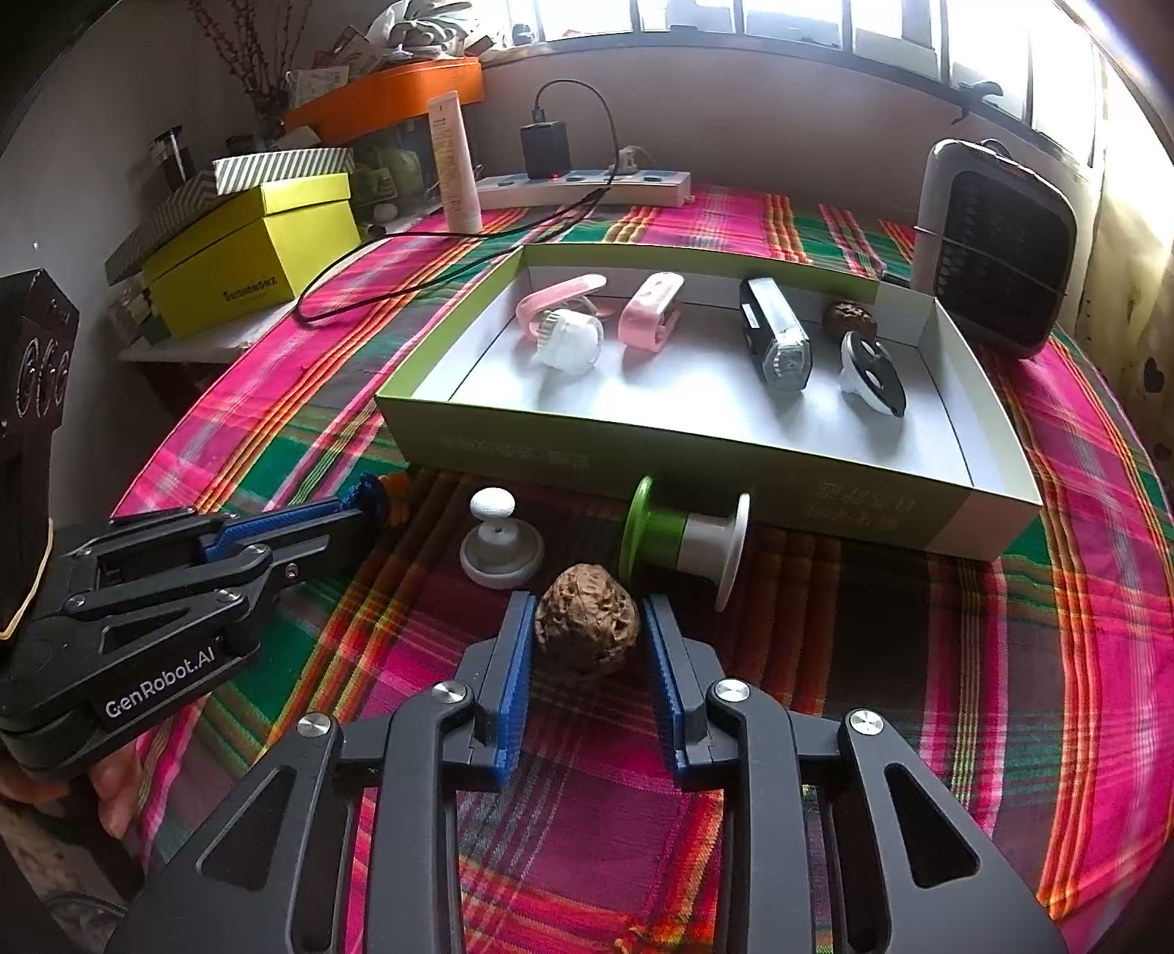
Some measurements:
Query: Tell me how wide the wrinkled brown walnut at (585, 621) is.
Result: ~28 mm
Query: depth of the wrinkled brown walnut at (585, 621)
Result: ~103 mm
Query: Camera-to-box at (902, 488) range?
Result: ~109 mm
